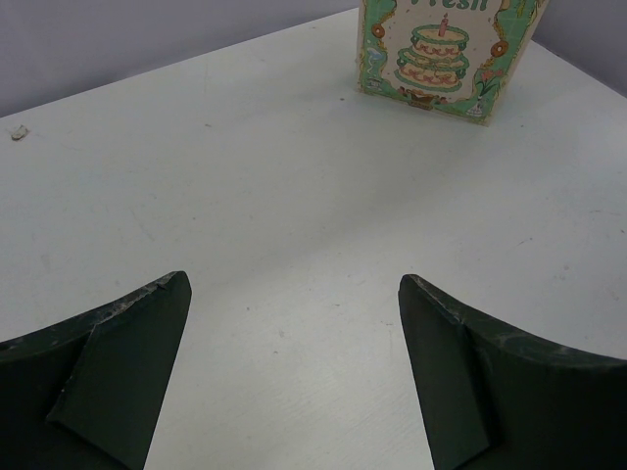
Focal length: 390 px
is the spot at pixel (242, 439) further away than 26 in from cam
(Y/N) N
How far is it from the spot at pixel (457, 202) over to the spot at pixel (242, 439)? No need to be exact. 14 in
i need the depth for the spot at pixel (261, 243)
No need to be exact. 18 in
